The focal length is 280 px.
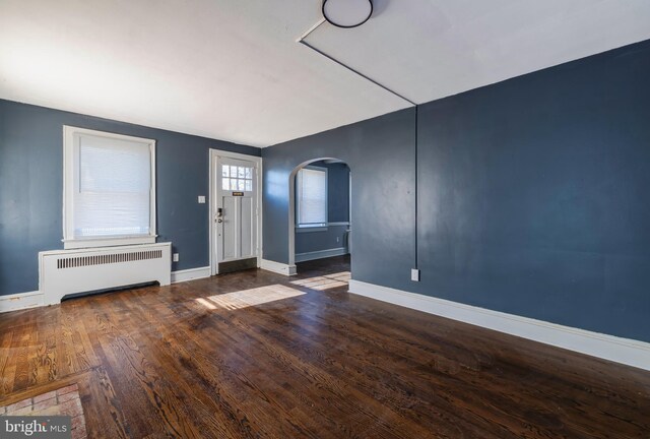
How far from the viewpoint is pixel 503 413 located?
1.64 meters

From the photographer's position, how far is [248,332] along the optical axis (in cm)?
269

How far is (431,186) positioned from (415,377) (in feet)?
6.72

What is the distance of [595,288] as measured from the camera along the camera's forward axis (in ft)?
7.55

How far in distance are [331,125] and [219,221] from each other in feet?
8.66

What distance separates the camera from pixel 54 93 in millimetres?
3117

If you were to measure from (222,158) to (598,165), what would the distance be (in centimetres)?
506

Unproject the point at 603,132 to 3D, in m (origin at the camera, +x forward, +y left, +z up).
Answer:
(2.25, -2.24, 0.70)

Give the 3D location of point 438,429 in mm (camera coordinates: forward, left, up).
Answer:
(1514, -610, -1131)

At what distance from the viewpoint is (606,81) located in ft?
7.34

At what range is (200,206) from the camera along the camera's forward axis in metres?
4.91

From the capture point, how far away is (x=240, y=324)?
2.89 meters

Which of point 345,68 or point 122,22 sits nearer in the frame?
point 122,22

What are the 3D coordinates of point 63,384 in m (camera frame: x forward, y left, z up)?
(1.88, 1.75, -1.10)

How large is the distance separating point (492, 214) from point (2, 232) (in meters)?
5.49

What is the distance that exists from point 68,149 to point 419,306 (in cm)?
490

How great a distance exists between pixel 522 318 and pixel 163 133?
17.5ft

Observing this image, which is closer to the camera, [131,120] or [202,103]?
[202,103]

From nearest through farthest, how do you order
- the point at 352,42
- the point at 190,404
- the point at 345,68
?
1. the point at 190,404
2. the point at 352,42
3. the point at 345,68

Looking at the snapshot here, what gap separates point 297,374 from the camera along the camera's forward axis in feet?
6.61

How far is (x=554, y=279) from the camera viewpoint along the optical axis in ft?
8.16

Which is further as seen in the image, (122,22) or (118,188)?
(118,188)

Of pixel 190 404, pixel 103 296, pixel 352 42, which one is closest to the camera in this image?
pixel 190 404
